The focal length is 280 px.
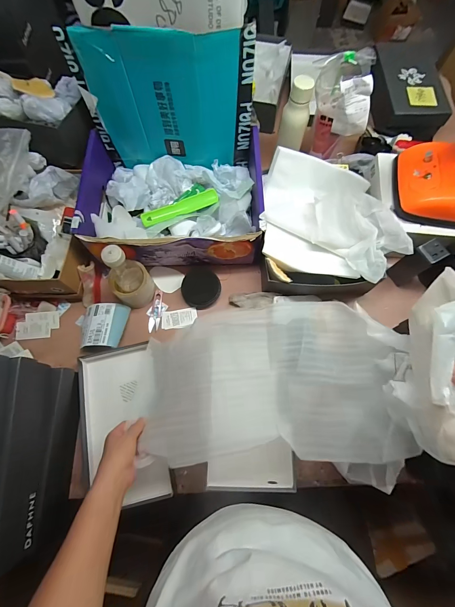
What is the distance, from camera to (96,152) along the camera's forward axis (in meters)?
0.685

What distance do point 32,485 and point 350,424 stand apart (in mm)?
531

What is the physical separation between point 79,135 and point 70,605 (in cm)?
81.6

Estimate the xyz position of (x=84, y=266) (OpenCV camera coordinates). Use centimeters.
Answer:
(-33.7, -8.7, 66.5)

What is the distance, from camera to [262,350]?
1.700 feet

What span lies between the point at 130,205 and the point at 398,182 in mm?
625

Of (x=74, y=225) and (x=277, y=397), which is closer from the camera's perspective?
(x=277, y=397)

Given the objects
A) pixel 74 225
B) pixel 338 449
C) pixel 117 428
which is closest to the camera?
pixel 338 449

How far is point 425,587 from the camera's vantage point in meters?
0.800

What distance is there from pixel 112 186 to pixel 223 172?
0.270 meters

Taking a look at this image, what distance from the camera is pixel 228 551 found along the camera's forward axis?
1.113 feet

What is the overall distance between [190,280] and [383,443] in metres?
0.490

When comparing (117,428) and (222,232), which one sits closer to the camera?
(117,428)

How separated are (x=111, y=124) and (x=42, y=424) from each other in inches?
25.74

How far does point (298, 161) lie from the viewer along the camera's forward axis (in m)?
0.666

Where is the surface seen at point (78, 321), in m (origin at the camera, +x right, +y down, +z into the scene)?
(-0.356, 0.043, 0.677)

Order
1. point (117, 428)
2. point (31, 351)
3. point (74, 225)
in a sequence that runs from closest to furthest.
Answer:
point (117, 428)
point (74, 225)
point (31, 351)

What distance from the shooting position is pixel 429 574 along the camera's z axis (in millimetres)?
807

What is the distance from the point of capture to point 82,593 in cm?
31.4

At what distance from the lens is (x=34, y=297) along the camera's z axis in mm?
686

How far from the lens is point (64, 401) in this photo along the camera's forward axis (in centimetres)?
55.2

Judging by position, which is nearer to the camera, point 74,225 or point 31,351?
point 74,225

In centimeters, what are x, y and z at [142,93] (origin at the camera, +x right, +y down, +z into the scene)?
(-17.6, -43.7, 58.6)
